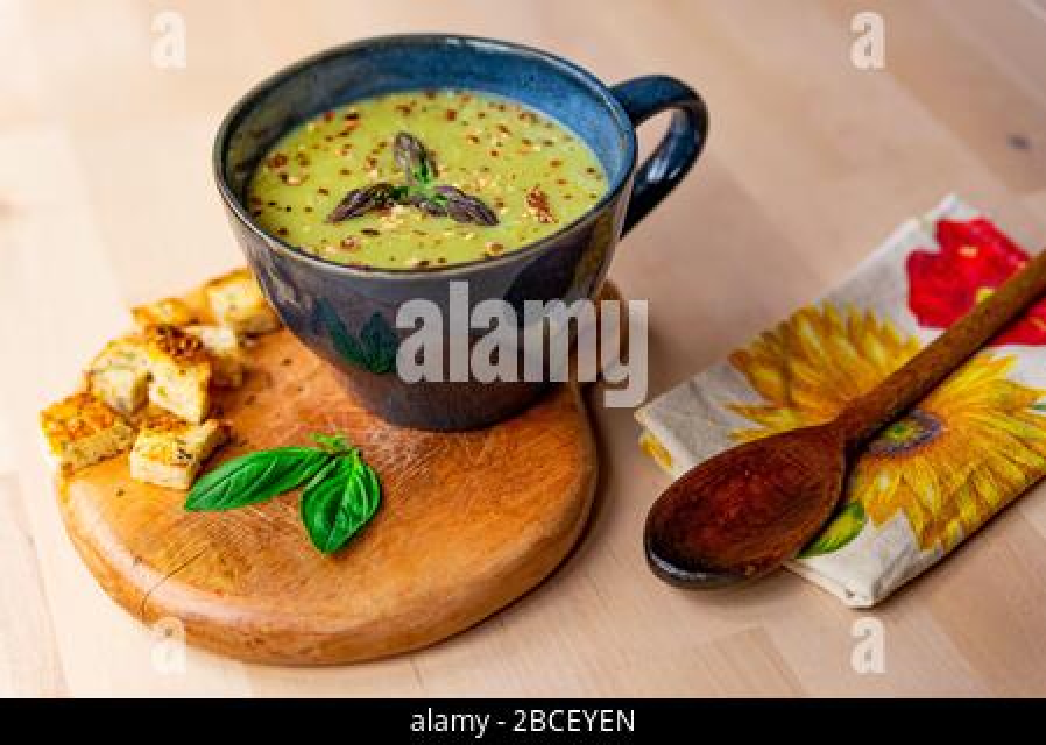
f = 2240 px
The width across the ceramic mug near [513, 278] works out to 11.0 centimeters.
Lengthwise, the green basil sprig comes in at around 5.0 centimeters.
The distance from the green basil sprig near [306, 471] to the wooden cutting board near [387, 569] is 4.2 centimeters.
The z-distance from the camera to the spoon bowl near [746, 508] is 61.1 centimeters.
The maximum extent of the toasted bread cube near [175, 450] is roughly 2.9 centimeters.
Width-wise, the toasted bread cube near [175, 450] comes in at 2.0 centimeters.
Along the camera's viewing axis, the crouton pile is 64.7 centimeters out.
